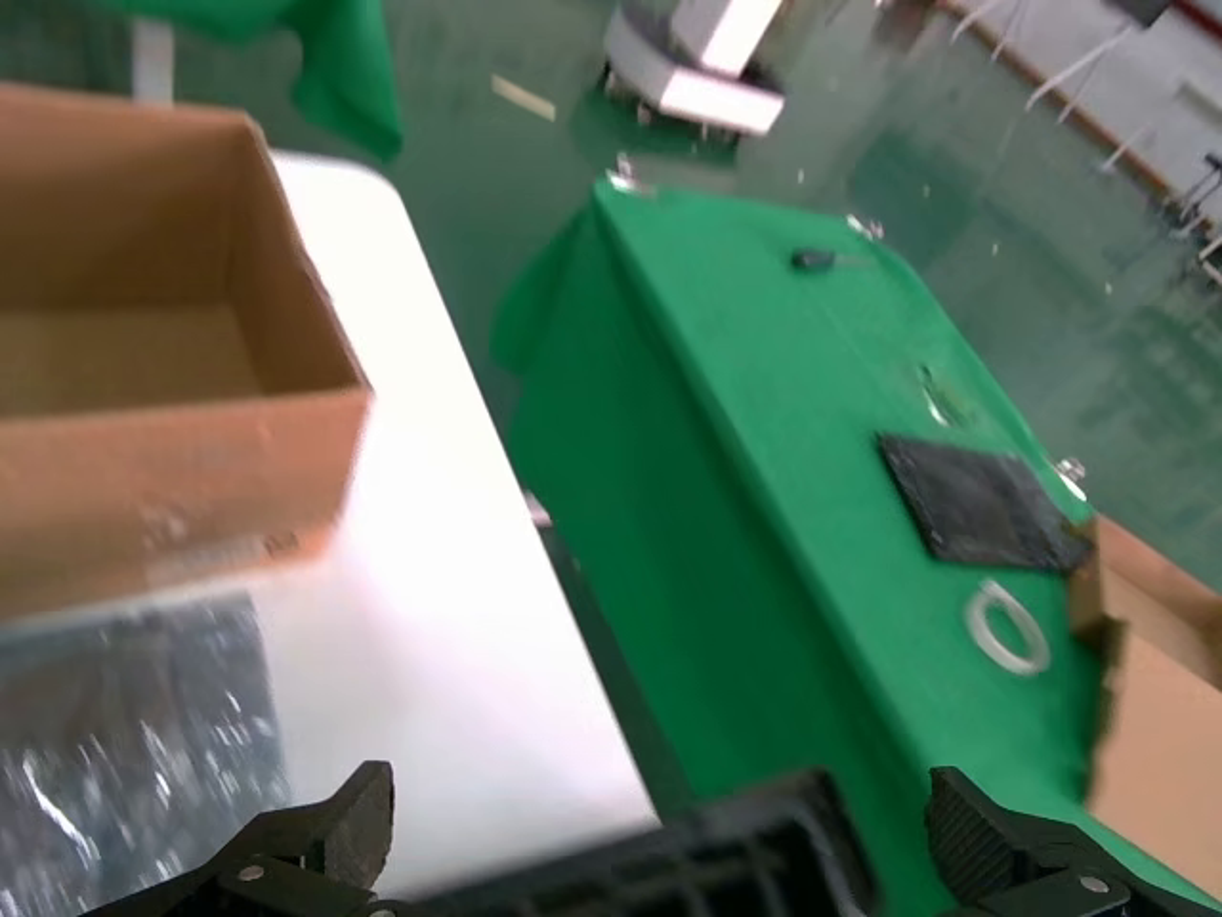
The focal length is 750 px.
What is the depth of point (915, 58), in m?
5.548
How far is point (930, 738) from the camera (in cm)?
64.9
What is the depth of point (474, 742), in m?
0.456
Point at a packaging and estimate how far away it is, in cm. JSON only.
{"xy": [184, 392], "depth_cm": 51.9}
